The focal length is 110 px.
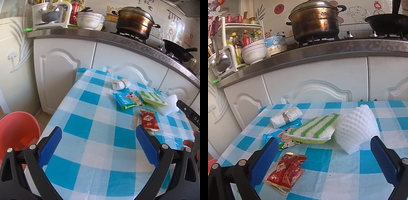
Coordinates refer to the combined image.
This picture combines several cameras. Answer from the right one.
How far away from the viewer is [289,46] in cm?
84.2

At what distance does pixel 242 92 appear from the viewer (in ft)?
1.81

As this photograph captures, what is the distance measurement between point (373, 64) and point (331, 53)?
13.9 centimetres

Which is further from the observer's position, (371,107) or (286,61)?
(286,61)

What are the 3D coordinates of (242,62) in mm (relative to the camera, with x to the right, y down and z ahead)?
(-376, -210, 540)

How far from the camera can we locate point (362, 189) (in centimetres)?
12.3

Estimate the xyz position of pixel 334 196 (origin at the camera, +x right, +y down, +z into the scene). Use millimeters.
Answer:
(34, 150, 126)

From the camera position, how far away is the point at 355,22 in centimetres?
65.1

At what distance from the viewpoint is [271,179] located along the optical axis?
155 millimetres

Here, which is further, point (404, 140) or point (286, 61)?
point (286, 61)

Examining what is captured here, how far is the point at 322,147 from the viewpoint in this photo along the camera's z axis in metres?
0.23

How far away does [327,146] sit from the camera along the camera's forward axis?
0.753 feet

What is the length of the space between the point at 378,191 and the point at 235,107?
0.79 metres

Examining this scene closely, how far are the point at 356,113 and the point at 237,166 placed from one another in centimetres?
18.7

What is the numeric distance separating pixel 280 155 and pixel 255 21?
95.7cm

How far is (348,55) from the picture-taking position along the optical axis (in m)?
0.32

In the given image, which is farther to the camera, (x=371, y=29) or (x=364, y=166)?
(x=371, y=29)
